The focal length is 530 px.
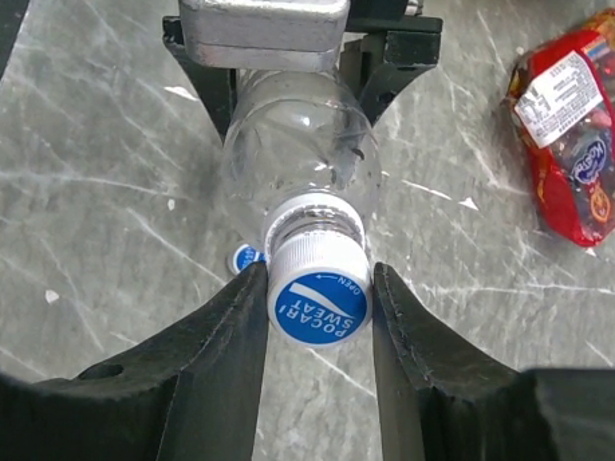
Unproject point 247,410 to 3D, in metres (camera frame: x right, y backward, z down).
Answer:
(-0.013, -0.118, 0.040)

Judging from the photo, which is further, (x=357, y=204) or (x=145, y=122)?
(x=145, y=122)

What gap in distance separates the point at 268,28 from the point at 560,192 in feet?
1.533

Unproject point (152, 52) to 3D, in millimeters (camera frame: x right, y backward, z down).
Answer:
(-118, -402, -135)

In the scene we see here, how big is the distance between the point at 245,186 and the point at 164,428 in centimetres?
11.6

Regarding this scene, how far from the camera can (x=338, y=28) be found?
13.0cm

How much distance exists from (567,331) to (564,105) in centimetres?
26.9

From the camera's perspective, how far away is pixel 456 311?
1.754ft

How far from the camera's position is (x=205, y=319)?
102mm

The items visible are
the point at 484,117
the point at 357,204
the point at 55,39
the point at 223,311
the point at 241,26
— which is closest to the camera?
the point at 223,311

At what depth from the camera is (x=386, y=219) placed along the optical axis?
0.494 metres

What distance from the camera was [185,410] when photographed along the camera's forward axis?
75mm

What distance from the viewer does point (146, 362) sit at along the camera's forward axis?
3.22 inches

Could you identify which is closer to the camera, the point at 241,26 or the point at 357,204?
the point at 241,26

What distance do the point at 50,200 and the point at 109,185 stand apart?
0.133 ft

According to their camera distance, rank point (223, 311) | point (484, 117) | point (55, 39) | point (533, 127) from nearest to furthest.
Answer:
point (223, 311) < point (55, 39) < point (533, 127) < point (484, 117)

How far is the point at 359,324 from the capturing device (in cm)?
13.7

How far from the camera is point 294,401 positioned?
470 millimetres

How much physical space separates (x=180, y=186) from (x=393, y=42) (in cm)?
26.8

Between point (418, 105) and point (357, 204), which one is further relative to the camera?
point (418, 105)

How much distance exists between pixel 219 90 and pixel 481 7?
1.331 feet

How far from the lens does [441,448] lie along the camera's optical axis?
0.172ft

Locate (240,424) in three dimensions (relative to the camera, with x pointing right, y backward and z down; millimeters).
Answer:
(-14, -111, 40)
